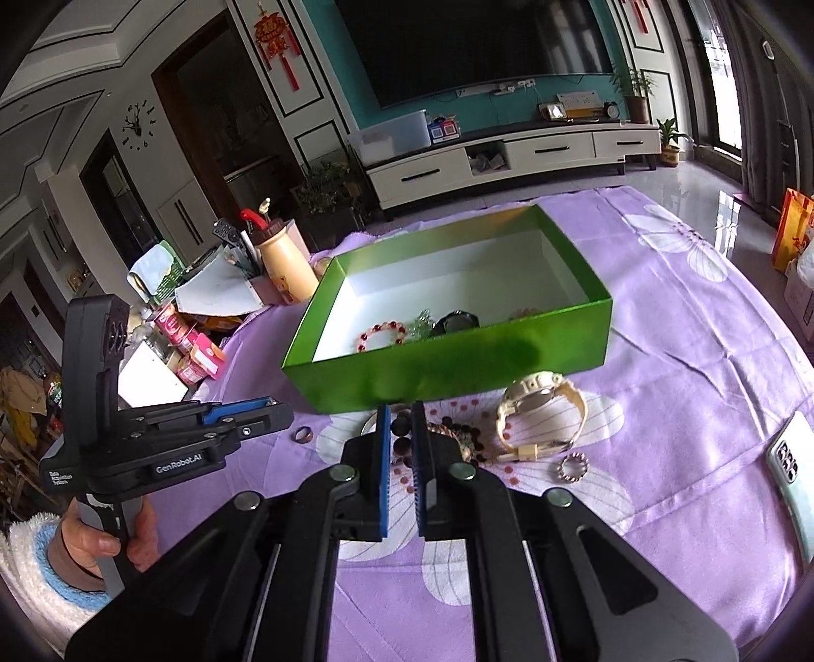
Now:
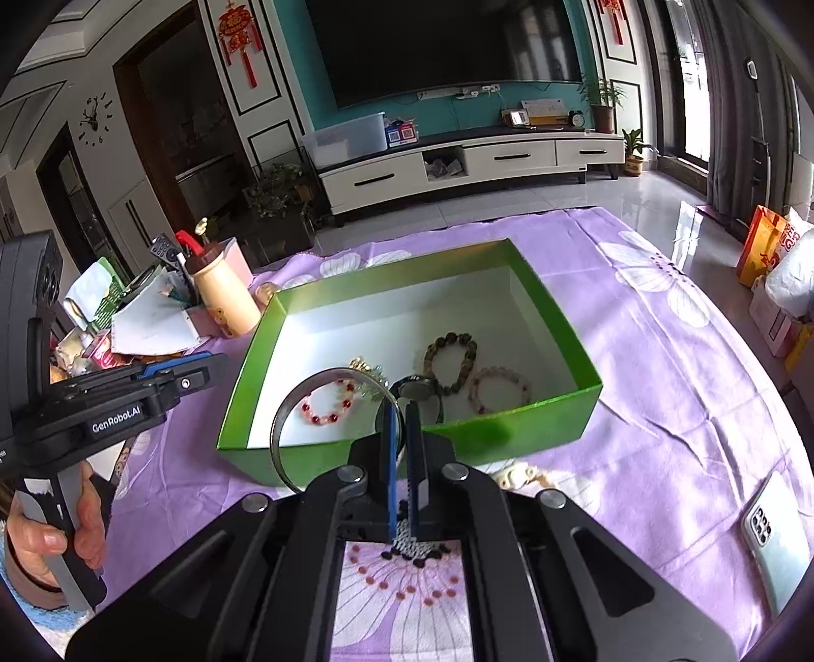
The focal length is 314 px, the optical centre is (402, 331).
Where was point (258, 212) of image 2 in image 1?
[308, 208]
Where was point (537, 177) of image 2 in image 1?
[577, 169]
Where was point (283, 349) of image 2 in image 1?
[342, 303]
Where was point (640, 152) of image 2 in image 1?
[676, 141]
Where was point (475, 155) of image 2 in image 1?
[516, 148]
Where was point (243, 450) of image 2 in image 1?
[308, 366]
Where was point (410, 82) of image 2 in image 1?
[448, 80]
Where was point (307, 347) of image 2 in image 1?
[362, 308]
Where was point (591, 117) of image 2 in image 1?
[626, 108]
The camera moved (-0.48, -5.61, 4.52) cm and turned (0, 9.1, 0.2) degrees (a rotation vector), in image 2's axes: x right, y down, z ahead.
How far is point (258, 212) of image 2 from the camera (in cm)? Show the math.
Same point in image 1: (308, 208)
Lens distortion: too large to triangulate
Depth: about 177.4 cm
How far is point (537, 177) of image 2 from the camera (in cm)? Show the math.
Same point in image 1: (577, 169)
Lens distortion: too large to triangulate
Depth: about 171.8 cm
